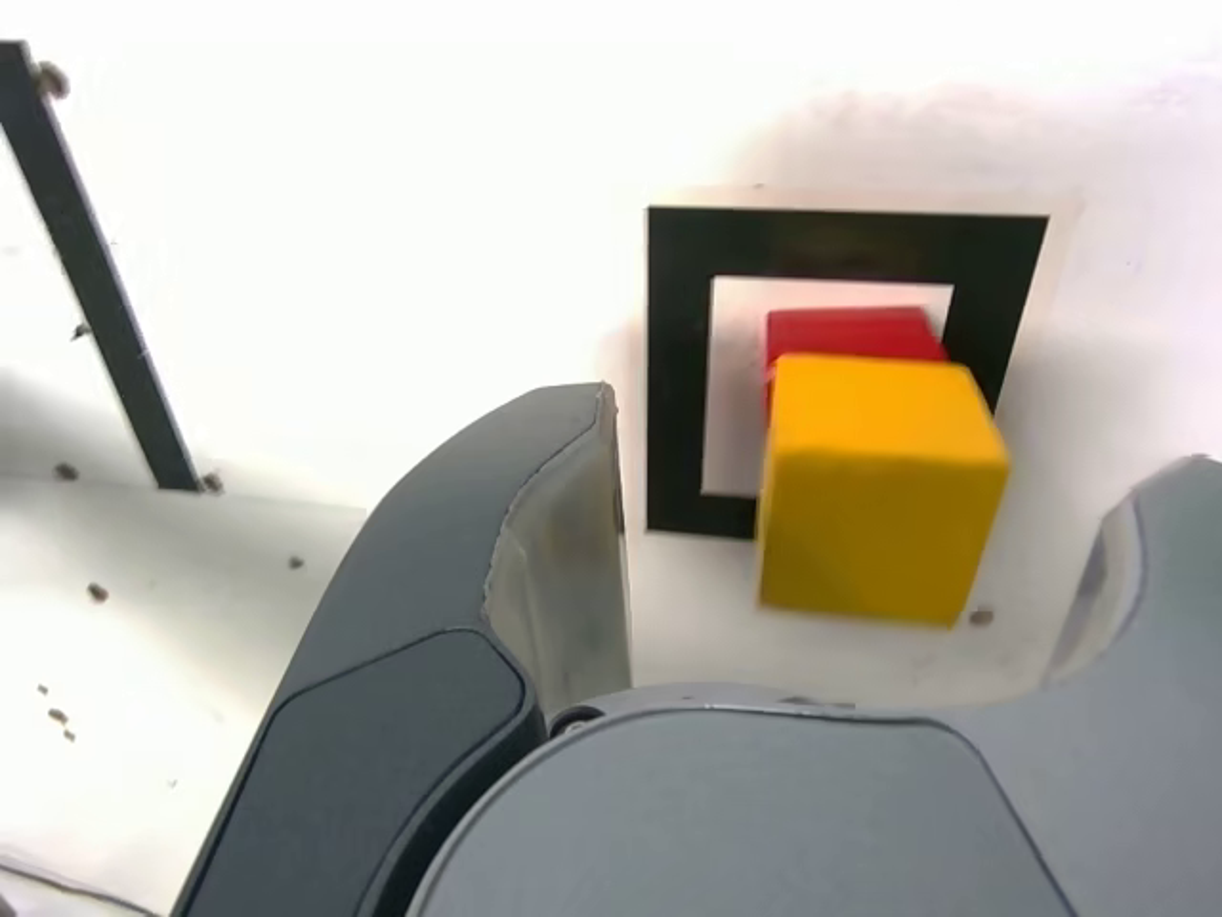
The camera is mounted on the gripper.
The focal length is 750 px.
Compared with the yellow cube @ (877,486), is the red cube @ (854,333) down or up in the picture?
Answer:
Up.
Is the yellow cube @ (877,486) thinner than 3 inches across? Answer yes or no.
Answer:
Yes.
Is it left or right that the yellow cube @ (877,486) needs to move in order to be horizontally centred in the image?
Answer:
Left.
